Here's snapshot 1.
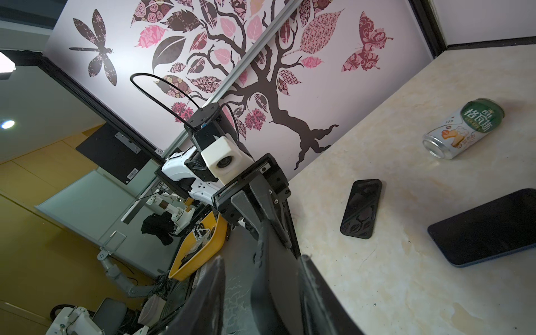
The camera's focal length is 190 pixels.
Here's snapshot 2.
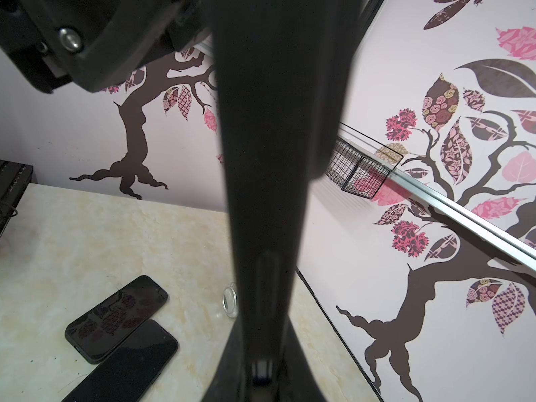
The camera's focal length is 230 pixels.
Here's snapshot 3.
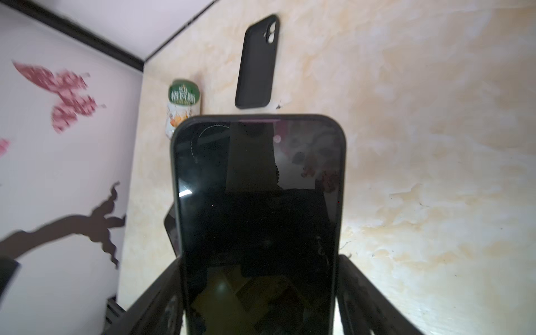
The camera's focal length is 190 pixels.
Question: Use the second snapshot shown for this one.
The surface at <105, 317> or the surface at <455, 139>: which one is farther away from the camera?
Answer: I'd go with the surface at <455, 139>.

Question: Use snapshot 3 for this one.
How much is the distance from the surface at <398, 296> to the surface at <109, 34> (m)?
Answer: That's roughly 0.880 m.

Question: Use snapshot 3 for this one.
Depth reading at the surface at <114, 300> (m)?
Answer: 0.560 m.

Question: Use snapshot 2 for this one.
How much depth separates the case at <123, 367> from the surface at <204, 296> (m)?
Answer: Roughly 0.176 m farther from the camera.

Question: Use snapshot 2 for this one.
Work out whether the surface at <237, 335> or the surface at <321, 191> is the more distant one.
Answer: The surface at <321, 191> is farther.

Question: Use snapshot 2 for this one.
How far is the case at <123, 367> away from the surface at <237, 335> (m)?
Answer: Best guess: 0.379 m.

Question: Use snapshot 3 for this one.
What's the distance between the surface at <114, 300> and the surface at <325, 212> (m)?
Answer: Roughly 0.762 m in a straight line.

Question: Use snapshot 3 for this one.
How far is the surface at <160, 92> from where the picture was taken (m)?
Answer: 0.550 m or so.

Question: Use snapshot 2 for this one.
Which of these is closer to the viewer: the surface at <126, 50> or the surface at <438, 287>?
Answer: It looks like the surface at <126, 50> is nearer.

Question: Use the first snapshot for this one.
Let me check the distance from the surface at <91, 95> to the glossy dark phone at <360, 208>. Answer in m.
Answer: The distance is about 0.974 m.

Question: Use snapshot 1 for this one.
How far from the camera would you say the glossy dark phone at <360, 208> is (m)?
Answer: The glossy dark phone at <360, 208> sits about 0.458 m away.

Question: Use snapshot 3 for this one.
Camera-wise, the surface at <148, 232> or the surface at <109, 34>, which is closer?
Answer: The surface at <148, 232> is closer to the camera.

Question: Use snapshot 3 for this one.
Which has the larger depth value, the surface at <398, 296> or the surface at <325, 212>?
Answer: The surface at <398, 296> is deeper.

